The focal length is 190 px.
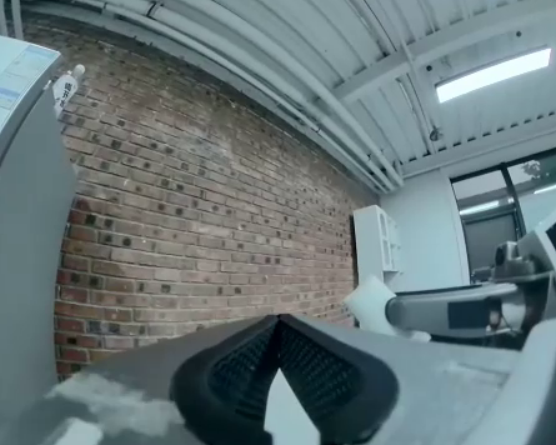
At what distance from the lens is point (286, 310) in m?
1.12

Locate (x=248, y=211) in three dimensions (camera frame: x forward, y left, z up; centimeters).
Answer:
(107.3, 17.2, 6.1)

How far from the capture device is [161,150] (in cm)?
78.5

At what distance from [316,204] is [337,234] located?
1.226ft

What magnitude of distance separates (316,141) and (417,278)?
7.294 feet

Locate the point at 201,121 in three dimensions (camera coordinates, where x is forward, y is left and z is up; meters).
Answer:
(0.965, 0.440, 0.584)

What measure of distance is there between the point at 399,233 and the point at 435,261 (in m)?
0.66

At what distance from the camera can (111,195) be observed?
2.002ft

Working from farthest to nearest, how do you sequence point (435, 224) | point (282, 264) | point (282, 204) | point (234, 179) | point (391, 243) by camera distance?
point (435, 224) > point (391, 243) > point (282, 204) > point (282, 264) > point (234, 179)

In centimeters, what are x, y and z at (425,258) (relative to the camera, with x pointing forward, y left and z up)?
(220.1, -201.1, -49.5)

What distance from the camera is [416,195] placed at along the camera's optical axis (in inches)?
96.20

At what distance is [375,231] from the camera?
1685 millimetres

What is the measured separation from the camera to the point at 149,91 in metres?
0.76

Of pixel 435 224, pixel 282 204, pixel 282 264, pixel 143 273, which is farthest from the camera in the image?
pixel 435 224

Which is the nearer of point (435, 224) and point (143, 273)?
point (143, 273)

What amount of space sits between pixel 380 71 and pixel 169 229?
1847mm

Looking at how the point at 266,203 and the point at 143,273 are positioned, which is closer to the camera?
the point at 143,273

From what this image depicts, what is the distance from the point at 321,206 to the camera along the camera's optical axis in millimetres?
1612

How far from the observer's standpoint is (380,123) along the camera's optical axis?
74.29 inches

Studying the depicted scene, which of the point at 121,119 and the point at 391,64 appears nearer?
the point at 121,119

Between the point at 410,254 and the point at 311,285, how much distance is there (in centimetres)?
191.9

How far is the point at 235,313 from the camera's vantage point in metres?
0.89

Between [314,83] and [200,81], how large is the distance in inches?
30.65
